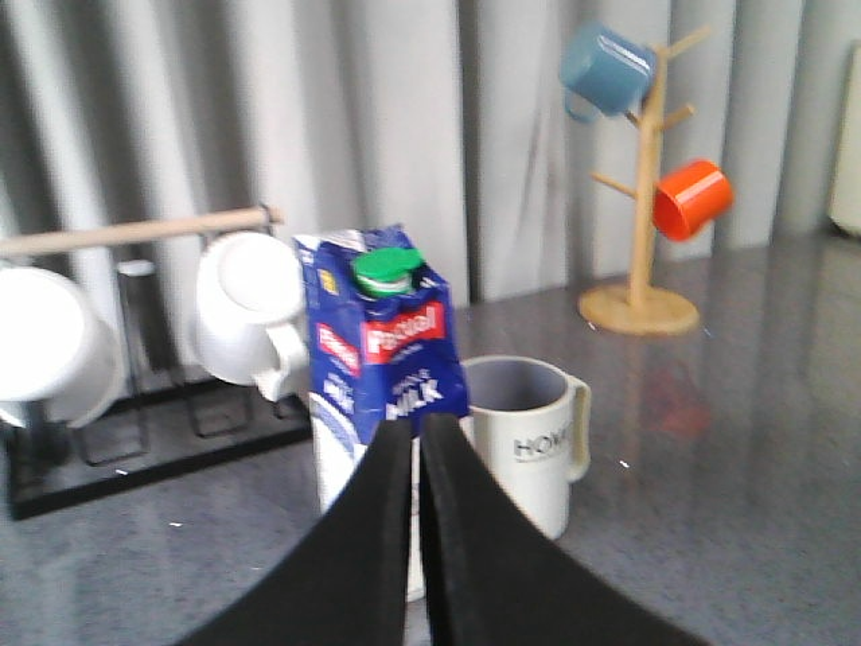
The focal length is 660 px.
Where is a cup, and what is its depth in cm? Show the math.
Location: (608, 70)
Edges: (562, 58), (640, 98)
Size in the image = sqrt((640 - 562)^2 + (98 - 58)^2) = 88 px
Physical size ≈ 9.7 cm
Distance = focal length * physical size / size in the image = 660 * 9.7 / 88 = 72.7 cm
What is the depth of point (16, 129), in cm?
58.7
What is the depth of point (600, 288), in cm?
83.3
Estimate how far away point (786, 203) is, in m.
1.01
